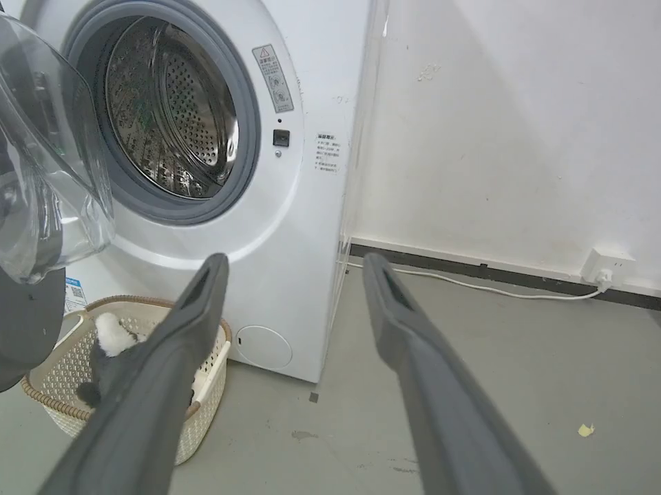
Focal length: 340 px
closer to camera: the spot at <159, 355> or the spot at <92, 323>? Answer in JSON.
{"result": "spot at <159, 355>"}

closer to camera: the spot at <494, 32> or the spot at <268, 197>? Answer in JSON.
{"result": "spot at <268, 197>"}

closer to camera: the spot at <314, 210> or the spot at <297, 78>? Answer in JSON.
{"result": "spot at <297, 78>"}

